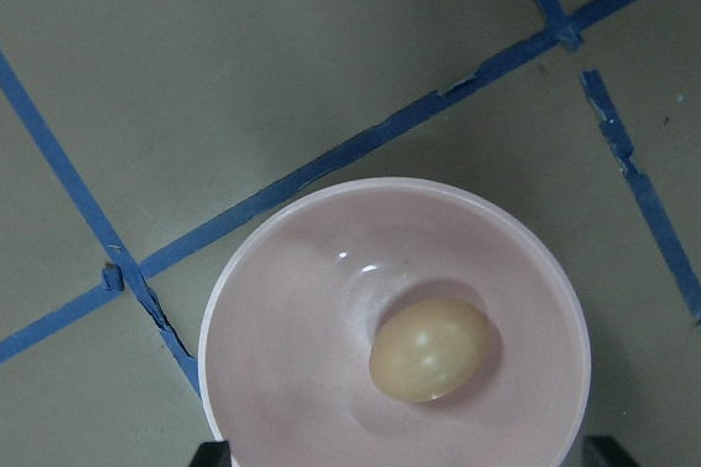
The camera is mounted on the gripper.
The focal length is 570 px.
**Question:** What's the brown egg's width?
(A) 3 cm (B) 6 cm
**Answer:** B

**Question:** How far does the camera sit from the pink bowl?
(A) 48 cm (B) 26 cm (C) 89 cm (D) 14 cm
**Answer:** B

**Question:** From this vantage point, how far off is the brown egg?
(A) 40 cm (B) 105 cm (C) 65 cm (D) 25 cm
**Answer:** D

